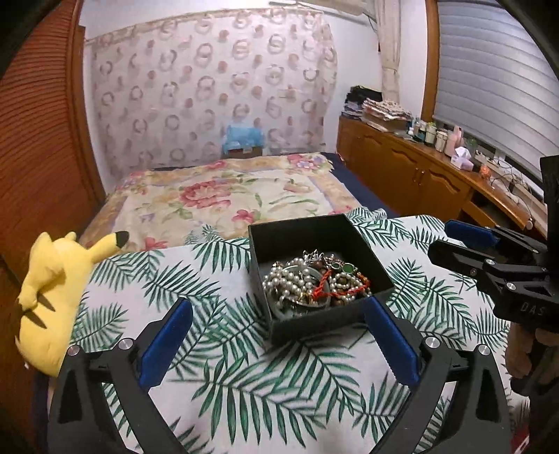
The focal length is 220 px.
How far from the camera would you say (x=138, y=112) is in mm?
1354

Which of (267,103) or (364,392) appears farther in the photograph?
(267,103)

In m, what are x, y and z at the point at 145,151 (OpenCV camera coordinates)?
(-1.247, -0.808, 1.597)

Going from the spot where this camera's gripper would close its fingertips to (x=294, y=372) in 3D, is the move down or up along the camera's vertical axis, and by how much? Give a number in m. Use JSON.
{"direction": "down", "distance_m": 0.094}

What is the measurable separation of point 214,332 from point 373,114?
6.067 ft

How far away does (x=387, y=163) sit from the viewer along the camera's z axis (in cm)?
143.8

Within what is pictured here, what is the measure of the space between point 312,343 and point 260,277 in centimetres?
8.9

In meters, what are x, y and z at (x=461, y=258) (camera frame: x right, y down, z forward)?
(0.123, 0.014, 0.106)

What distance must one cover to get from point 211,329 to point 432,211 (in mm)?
1405

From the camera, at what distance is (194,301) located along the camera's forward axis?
233 mm

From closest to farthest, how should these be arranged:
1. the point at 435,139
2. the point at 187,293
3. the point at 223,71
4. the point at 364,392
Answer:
the point at 364,392
the point at 187,293
the point at 435,139
the point at 223,71

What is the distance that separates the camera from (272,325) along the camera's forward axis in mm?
163

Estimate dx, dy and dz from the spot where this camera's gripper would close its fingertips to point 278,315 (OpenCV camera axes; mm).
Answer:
(-1, 46, 84)

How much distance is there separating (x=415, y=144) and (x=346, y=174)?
2.136 ft

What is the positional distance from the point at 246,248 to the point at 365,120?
1.849 meters

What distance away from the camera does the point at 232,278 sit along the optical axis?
262mm

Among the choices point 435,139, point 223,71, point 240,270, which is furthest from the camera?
point 223,71

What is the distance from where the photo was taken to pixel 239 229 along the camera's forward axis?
770 mm

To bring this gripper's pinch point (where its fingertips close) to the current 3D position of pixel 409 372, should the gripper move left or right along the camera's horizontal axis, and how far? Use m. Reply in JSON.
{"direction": "right", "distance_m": 0.049}

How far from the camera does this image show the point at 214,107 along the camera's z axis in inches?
62.18

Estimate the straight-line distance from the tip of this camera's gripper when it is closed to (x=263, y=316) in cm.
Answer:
10.7

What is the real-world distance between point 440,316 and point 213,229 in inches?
28.36

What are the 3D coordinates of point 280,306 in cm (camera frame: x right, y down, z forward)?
(0.1, 7.1, 21.6)

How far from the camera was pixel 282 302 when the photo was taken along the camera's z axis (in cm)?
21.7

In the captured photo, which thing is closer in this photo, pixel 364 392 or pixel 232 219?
pixel 364 392

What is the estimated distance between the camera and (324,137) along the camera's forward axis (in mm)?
2030
